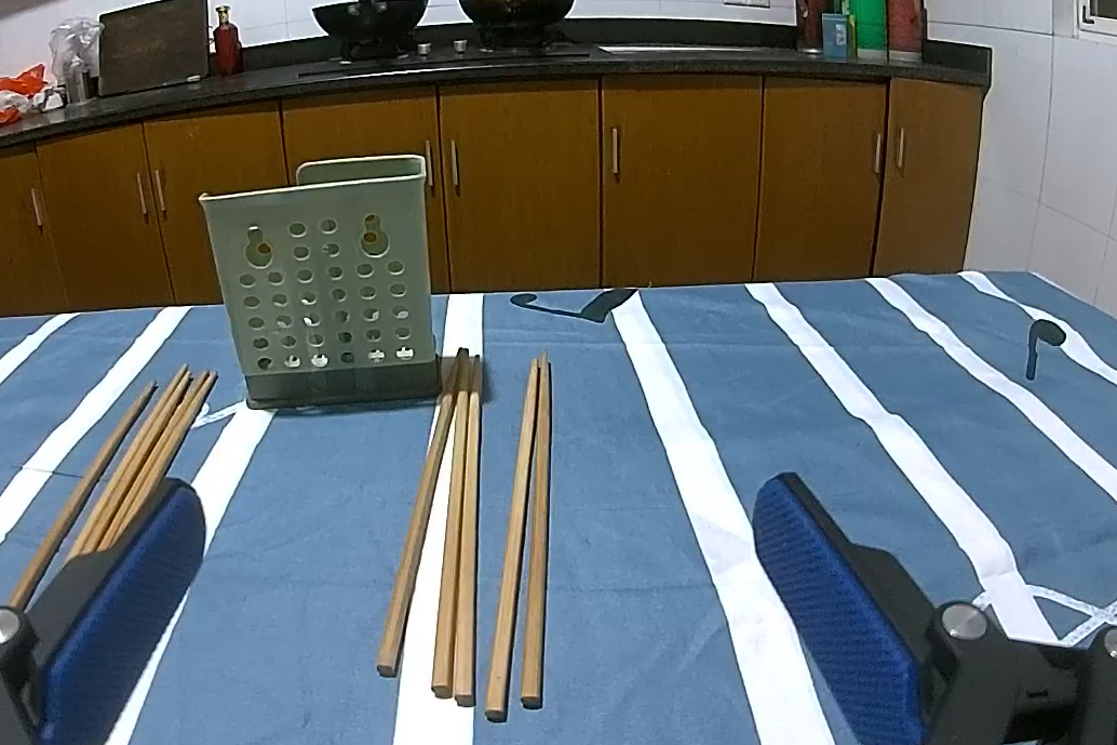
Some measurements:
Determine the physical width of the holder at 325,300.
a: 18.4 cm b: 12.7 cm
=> b
